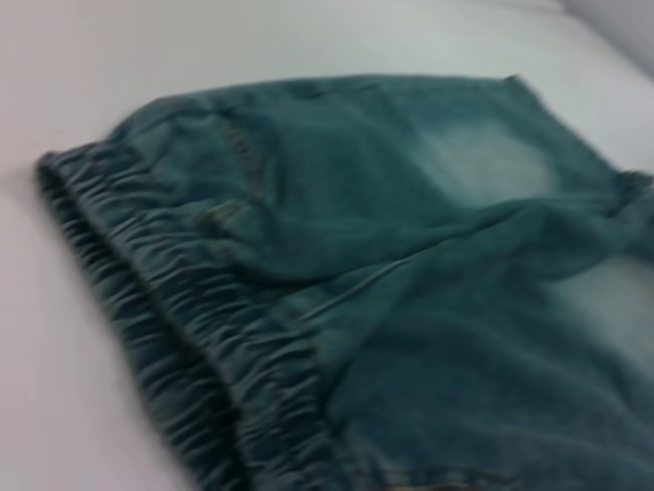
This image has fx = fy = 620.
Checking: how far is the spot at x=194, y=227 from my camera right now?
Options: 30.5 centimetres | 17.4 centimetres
30.5 centimetres
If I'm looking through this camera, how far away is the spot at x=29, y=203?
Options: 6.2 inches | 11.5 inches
11.5 inches
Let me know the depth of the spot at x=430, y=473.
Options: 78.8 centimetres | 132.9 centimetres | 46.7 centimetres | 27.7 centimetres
27.7 centimetres
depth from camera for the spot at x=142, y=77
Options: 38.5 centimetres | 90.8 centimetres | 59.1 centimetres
38.5 centimetres
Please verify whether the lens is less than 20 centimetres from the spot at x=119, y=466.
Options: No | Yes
No
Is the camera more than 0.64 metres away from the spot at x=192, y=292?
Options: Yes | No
No
